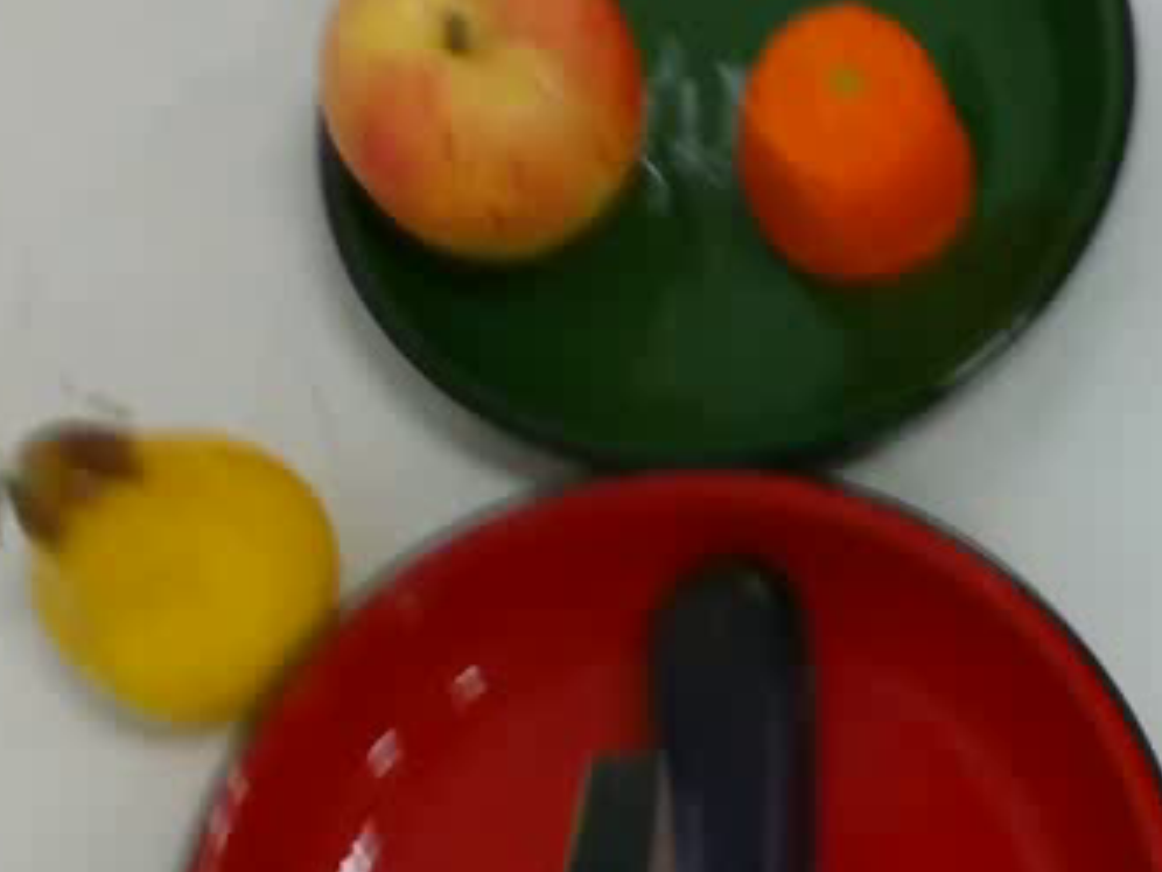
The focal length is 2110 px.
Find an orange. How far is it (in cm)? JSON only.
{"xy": [852, 141], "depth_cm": 53.1}
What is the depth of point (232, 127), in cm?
61.6
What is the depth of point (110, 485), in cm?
49.1
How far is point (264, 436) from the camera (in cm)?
58.2
